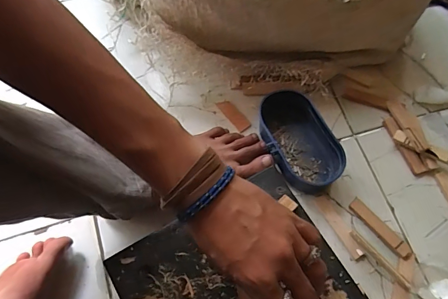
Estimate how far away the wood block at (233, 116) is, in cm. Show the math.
Edges: (222, 101), (247, 130)
Actual size ≈ 6.0 cm
Size in the image = sqrt((247 - 222)^2 + (130 - 101)^2) = 38 px
Focal length ≈ 380 px
Distance = focal length * actual size / size in the image = 380 * 6.0 / 38 = 60.0 cm
